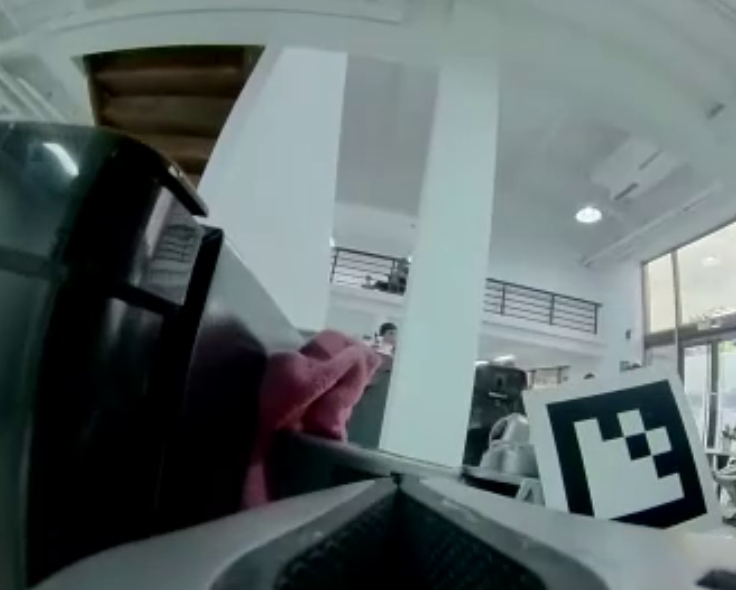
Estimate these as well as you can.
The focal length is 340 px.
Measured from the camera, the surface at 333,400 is 17.1 centimeters away.
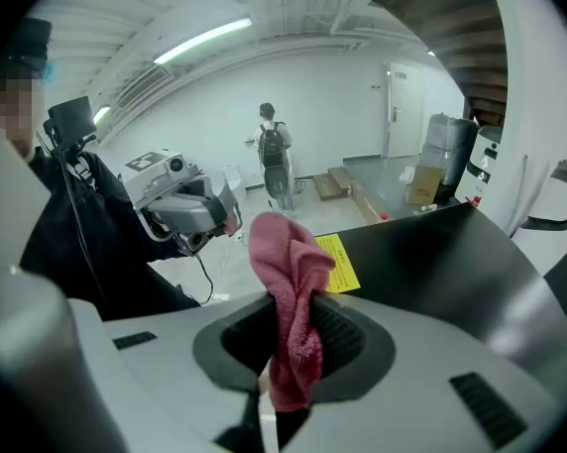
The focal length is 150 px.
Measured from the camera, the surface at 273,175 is 193.9 centimeters away.
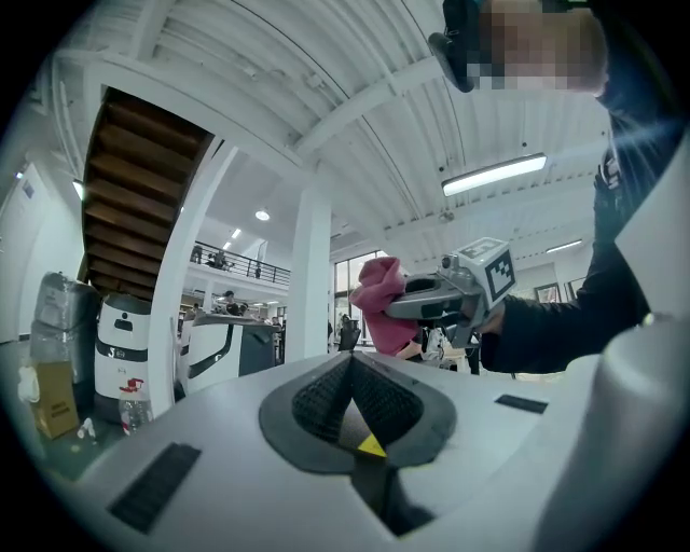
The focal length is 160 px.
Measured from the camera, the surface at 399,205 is 224.6 centimeters away.
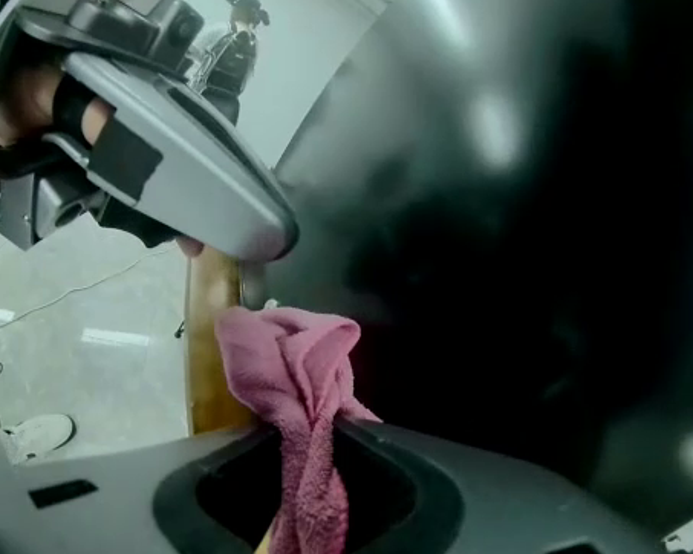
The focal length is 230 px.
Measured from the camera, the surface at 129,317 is 75.8 centimeters away.
